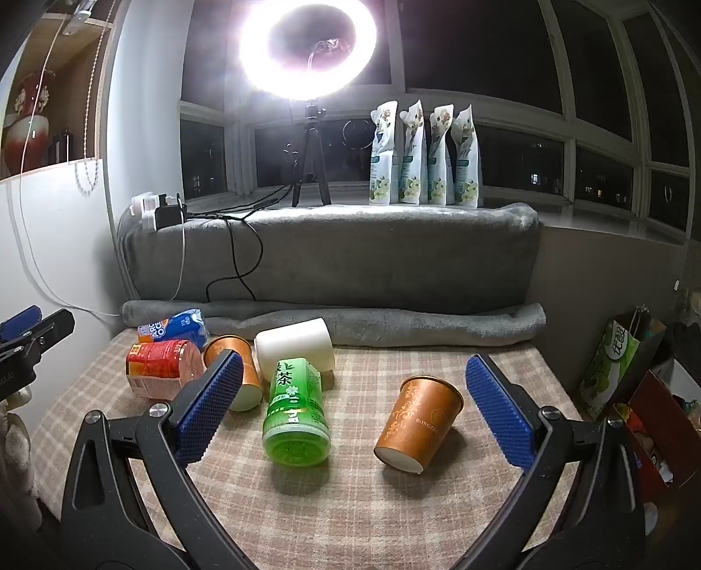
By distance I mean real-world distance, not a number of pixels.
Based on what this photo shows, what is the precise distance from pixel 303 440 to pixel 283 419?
26 mm

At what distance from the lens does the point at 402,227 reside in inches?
15.37

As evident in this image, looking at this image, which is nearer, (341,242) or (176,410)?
(176,410)

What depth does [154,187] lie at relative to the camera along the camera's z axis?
572mm

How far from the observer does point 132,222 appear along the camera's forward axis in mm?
501

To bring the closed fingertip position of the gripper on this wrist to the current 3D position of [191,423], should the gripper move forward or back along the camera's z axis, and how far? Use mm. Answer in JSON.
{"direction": "back", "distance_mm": 64}

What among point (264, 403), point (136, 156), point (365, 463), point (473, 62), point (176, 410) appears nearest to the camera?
point (176, 410)

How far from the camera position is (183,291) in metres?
0.47

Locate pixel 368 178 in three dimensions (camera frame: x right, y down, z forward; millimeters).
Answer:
(70, -437, 1132)

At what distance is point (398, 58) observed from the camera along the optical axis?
2.801 feet

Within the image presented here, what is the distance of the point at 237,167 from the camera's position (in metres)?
1.06

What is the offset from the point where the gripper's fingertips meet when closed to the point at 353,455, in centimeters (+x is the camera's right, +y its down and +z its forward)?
(0.0, 14.6, 10.5)

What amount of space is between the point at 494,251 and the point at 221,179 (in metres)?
1.12

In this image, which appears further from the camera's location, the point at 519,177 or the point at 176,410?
the point at 519,177

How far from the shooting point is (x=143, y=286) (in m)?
0.48

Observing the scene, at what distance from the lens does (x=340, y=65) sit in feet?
1.27

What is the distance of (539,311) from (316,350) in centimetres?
34.9

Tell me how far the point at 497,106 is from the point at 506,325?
41.62 inches

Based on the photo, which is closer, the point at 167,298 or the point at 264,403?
the point at 264,403

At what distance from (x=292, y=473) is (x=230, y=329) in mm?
276

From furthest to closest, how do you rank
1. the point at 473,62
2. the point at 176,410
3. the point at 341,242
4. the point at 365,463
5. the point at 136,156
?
the point at 473,62, the point at 136,156, the point at 341,242, the point at 365,463, the point at 176,410

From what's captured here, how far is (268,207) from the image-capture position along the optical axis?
47.8cm

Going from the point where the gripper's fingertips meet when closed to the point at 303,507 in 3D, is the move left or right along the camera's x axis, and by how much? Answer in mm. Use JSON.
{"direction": "left", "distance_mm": 45}

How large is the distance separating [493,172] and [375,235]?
965mm

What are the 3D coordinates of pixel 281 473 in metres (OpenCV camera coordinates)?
(-0.071, 0.195, 0.211)

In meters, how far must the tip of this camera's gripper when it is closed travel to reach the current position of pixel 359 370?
0.25

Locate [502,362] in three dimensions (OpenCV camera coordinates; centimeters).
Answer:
(22.3, 12.6, 34.2)
